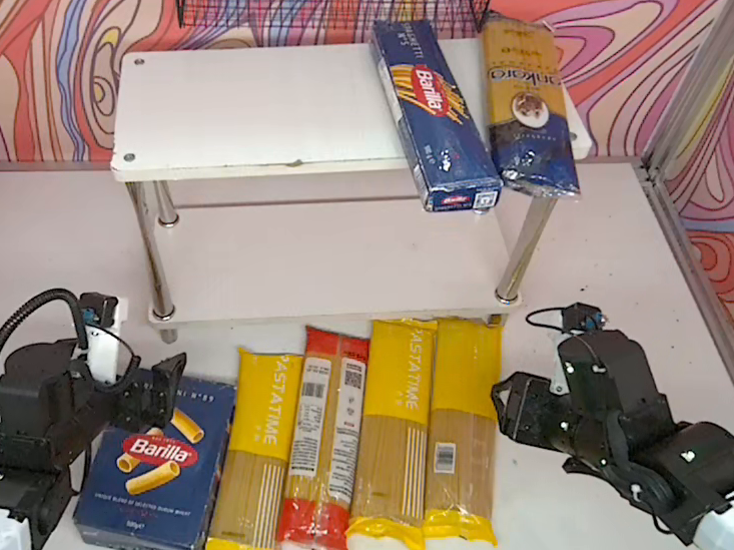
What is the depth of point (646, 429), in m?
0.60
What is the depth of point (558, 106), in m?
0.79
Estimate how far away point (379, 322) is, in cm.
102.2
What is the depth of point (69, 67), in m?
1.13
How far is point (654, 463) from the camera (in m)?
0.56
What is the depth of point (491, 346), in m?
1.00
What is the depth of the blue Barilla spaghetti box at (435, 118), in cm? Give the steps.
Real span ~ 8.3 cm
Edge pixels: (397, 129), (473, 107)
Apparent span = sqrt((473 - 397)**2 + (129 - 107)**2) = 79 px
Focal length ~ 730 px
Depth = focal length * real span / apparent span = 730 * 8.3 / 79 = 76.7 cm
